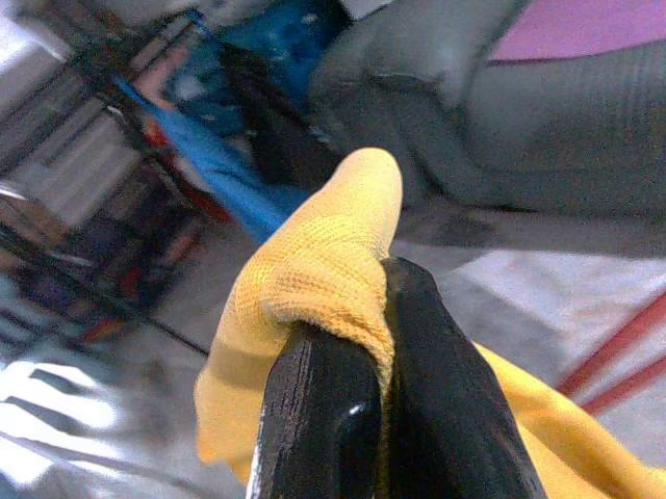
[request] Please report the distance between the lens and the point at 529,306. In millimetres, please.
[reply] 976 millimetres
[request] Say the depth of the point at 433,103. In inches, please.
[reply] 37.0 inches
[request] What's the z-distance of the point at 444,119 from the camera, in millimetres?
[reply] 962 millimetres
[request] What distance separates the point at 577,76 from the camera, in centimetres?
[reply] 78.5 centimetres
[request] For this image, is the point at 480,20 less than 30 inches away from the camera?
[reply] Nope
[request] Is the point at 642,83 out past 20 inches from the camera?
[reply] Yep
